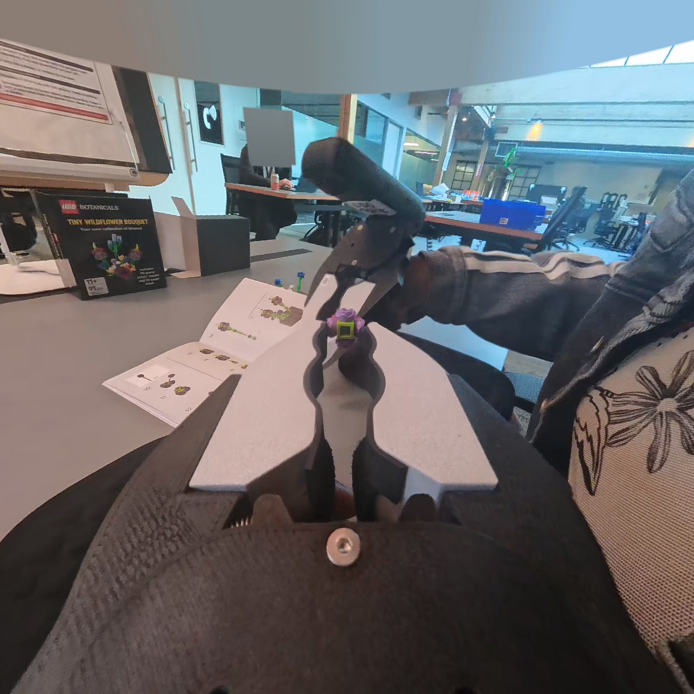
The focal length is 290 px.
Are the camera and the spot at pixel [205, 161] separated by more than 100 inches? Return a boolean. True
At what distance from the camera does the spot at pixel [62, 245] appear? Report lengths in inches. 14.4 inches.
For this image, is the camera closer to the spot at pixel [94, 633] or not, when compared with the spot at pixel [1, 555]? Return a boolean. True
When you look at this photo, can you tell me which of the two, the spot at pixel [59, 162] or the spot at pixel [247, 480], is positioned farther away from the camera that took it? The spot at pixel [59, 162].
